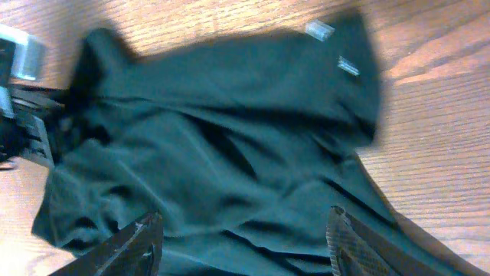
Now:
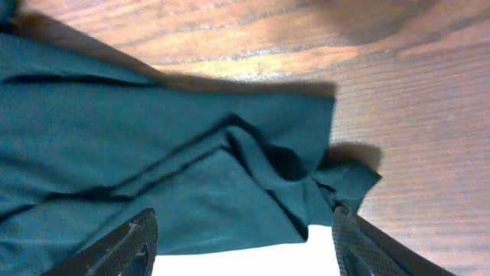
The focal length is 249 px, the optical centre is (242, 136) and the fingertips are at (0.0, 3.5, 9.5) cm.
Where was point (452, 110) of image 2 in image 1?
[440, 125]
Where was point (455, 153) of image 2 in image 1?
[445, 159]
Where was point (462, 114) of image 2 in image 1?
[448, 128]
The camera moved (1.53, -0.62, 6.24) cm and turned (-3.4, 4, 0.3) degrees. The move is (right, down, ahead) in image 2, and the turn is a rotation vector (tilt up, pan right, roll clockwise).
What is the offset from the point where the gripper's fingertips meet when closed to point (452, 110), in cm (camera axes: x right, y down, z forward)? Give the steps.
In image 1: (440, 125)
Lens distortion: small
Corrected for the turn = (440, 125) rotated by (3.4, -4, -0.3) degrees = (414, 110)
Parallax in x = 414 - 452 = -38 px
Pixels from centre = 414 - 242 = 172 px
Depth = (focal length · move right - pixels from centre · move ahead) / parallax = (249 · 1.53 - 172 · 6.24) / (-38) = (380.97 - 1073.28) / (-38) = -692.31 / (-38) = 18.2 cm
Right of the camera ≈ 15.6 cm
Down from the camera ≈ -2.0 cm
From the fingertips = (right, down, depth) - fingertips = (15.6, -2.0, 18.2) - (0.0, 3.5, 9.5) = (15.6, -5.5, 8.7) cm
Is that point where the fingertips would close? no
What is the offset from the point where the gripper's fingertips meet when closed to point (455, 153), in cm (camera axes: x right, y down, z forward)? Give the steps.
In image 1: (445, 159)
Lens distortion: small
Corrected for the turn = (445, 159) rotated by (3.4, -4, -0.3) degrees = (417, 142)
Parallax in x = 417 - 455 = -38 px
Pixels from centre = 417 - 242 = 175 px
Depth = (focal length · move right - pixels from centre · move ahead) / parallax = (249 · 1.53 - 175 · 6.24) / (-38) = (380.97 - 1092) / (-38) = -711.03 / (-38) = 18.7 cm
Right of the camera ≈ 16.2 cm
Down from the camera ≈ 1.3 cm
From the fingertips = (right, down, depth) - fingertips = (16.2, 1.3, 18.7) - (0.0, 3.5, 9.5) = (16.2, -2.2, 9.2) cm
Is that point where the fingertips would close? no
